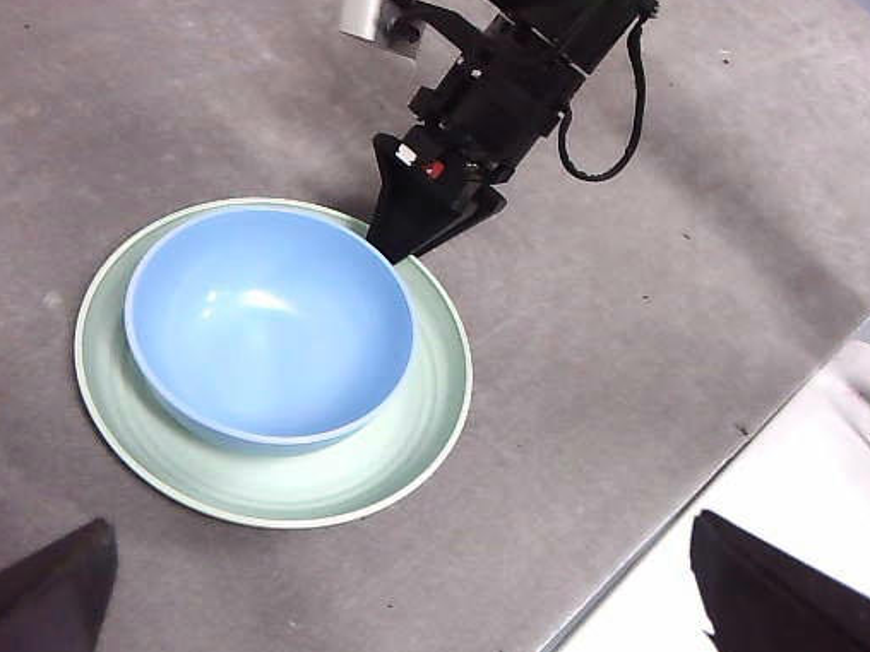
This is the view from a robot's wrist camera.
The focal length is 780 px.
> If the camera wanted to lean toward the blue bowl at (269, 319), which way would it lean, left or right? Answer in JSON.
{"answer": "left"}
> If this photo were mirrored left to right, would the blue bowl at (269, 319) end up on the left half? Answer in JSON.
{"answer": "no"}
